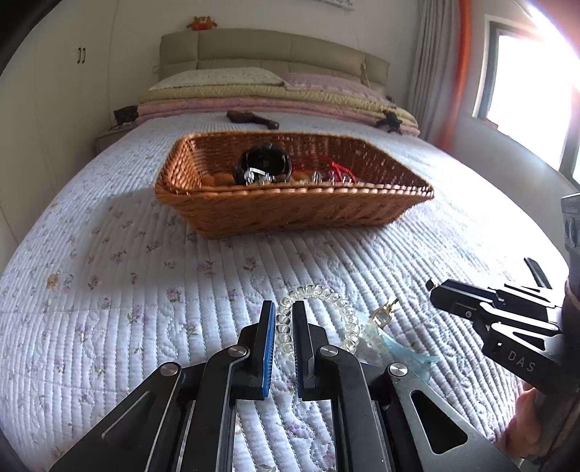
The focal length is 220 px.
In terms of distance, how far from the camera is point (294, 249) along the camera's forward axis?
0.668 ft

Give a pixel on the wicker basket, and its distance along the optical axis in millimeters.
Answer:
(290, 207), 181 millimeters

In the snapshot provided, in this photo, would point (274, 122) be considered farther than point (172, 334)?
Yes

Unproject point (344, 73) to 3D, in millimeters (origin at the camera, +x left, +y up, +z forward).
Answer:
(-482, 1418, 1367)

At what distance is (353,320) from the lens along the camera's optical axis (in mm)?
125

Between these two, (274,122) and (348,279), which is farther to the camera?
(274,122)

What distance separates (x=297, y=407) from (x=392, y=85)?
249.5 centimetres

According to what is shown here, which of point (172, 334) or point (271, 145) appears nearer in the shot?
point (172, 334)

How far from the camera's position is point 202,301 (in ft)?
0.49

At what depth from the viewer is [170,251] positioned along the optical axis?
18.3 centimetres

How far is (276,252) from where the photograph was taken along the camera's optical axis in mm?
197

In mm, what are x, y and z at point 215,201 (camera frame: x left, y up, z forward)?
(47, 32, 146)

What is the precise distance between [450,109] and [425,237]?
6.747 feet

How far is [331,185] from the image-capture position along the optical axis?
16.9cm

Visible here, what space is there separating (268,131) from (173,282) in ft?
0.79

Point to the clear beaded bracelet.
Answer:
(326, 309)

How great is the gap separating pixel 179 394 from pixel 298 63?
186.5 cm

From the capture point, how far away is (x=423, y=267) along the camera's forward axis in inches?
8.06

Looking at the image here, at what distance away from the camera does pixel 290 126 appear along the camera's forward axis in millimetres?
673
